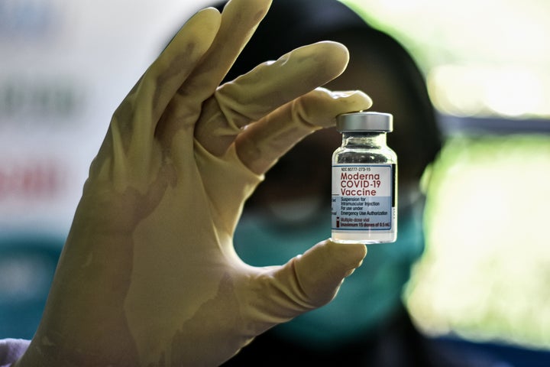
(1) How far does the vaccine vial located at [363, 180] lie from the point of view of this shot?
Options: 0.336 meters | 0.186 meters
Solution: 0.336 meters
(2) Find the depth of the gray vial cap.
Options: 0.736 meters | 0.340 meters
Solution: 0.340 meters
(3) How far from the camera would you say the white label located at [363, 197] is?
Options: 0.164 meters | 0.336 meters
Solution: 0.336 meters
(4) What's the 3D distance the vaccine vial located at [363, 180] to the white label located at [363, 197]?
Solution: 0.006 meters
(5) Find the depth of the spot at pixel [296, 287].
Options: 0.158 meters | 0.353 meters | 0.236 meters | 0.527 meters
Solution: 0.353 meters
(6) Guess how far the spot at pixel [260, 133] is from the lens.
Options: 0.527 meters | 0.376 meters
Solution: 0.376 meters
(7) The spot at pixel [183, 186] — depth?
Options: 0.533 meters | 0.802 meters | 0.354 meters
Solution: 0.354 meters
